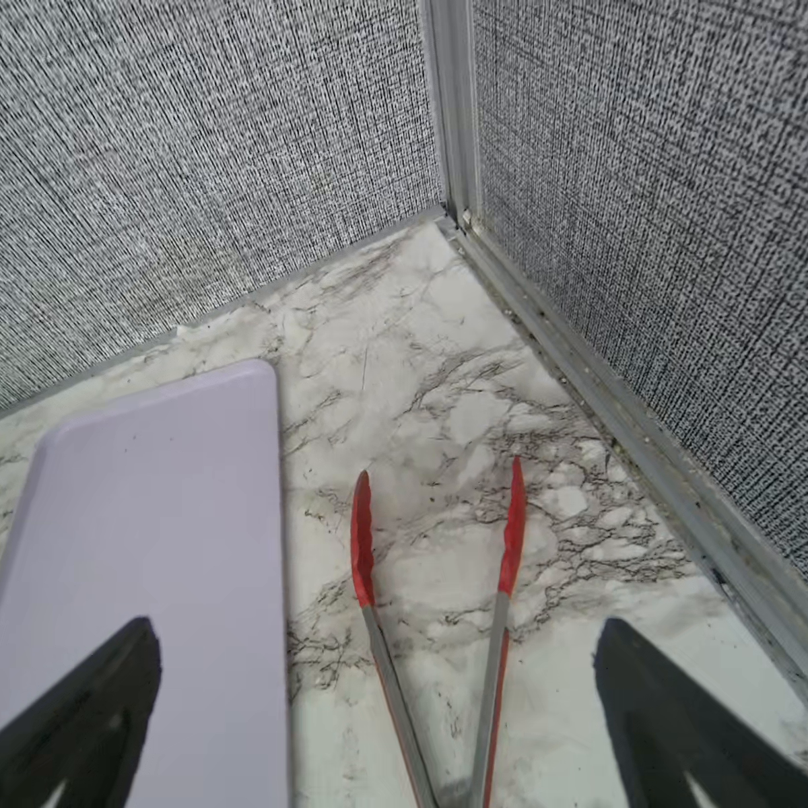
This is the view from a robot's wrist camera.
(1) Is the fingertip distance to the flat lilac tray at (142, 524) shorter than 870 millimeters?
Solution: Yes
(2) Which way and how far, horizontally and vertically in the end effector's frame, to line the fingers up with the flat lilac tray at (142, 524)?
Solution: Left 219 millimeters / down 195 millimeters
